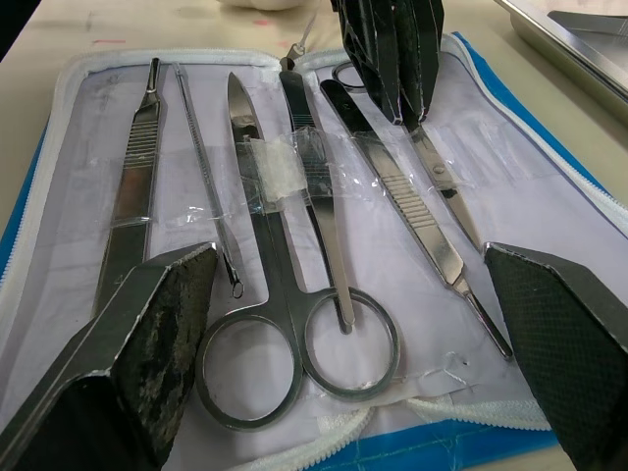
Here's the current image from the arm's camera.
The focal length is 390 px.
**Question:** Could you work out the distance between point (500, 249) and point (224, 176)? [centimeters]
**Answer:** about 8 centimeters

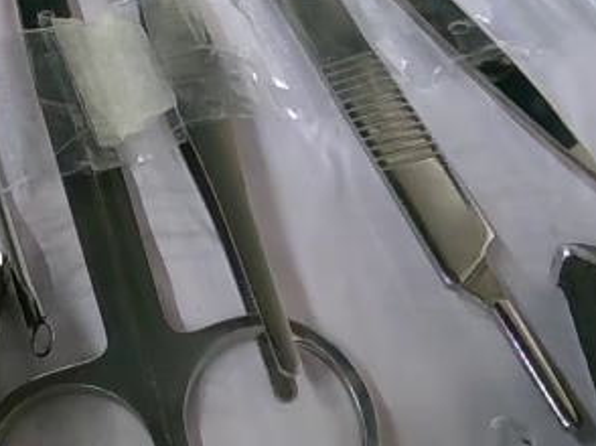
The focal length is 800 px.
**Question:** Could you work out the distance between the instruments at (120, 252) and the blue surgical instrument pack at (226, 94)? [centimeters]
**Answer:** about 3 centimeters

